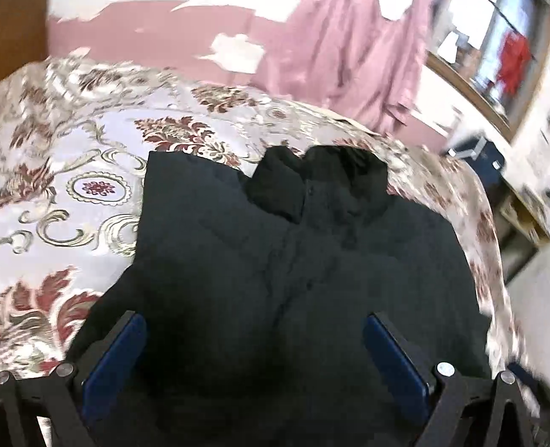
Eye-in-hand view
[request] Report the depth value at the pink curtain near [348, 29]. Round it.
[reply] 78cm.
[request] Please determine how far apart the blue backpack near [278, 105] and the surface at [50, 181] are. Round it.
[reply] Not visible.
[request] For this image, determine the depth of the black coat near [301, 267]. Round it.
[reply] 25cm.
